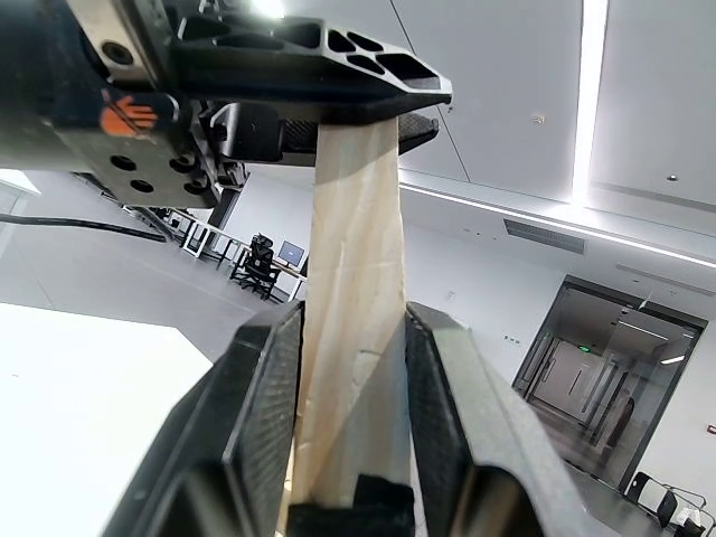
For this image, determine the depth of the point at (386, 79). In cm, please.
11 cm.

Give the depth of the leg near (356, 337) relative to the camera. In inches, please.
4 in.

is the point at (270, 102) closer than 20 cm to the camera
Yes.

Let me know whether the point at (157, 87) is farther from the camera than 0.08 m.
Yes.

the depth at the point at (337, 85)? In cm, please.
10 cm.

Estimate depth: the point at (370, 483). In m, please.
0.08 m.

